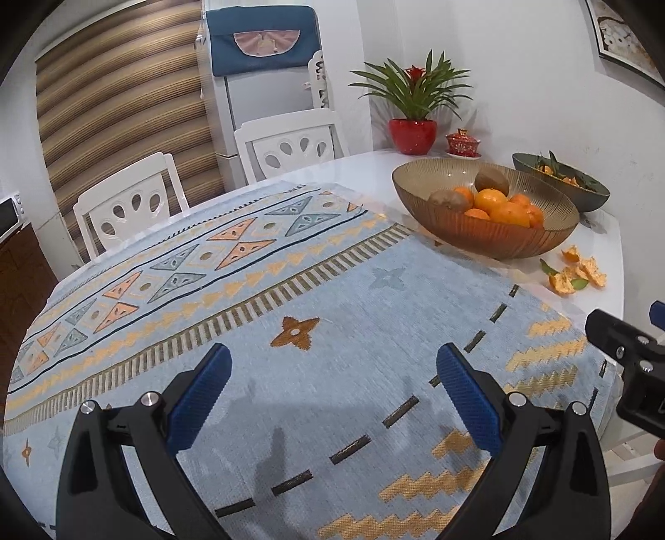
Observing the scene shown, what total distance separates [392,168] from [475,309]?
50.4 cm

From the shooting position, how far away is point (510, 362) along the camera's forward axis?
0.148 metres

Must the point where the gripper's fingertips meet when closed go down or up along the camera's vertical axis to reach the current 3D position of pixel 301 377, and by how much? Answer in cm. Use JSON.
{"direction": "down", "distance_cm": 3.8}

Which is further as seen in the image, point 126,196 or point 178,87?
point 178,87

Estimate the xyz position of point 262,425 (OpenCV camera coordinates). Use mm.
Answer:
(-46, 99, 142)

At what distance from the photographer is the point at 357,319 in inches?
8.23

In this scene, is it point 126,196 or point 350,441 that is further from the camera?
point 126,196

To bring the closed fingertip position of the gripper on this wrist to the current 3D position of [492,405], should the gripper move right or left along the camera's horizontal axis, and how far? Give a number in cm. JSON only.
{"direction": "right", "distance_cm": 5.0}

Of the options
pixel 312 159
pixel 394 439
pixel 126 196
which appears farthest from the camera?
pixel 312 159

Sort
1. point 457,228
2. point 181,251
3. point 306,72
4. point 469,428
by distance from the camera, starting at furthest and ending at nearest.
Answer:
1. point 306,72
2. point 181,251
3. point 457,228
4. point 469,428

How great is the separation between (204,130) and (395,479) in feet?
6.376

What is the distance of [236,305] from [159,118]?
1782 mm

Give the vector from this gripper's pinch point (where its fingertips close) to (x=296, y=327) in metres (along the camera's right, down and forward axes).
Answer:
(-0.031, 0.010, 0.080)

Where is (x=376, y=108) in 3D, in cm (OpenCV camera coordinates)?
(14.6, -56.1, 72.8)

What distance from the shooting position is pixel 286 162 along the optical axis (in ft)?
2.448

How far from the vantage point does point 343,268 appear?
0.874ft

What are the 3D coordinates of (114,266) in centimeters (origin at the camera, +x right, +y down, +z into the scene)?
(-39.4, -1.5, 34.0)

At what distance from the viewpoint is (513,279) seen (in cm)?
21.6

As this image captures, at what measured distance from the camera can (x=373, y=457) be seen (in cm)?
11.9

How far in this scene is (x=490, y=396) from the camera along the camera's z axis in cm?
6.5

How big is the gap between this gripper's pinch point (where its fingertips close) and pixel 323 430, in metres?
0.062

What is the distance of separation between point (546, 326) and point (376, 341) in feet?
0.507

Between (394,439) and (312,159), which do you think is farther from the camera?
(312,159)

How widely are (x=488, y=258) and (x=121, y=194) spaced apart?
876 mm

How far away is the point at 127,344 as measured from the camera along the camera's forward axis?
20.4cm

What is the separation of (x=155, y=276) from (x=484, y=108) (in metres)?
0.909

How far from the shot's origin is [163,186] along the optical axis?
616mm
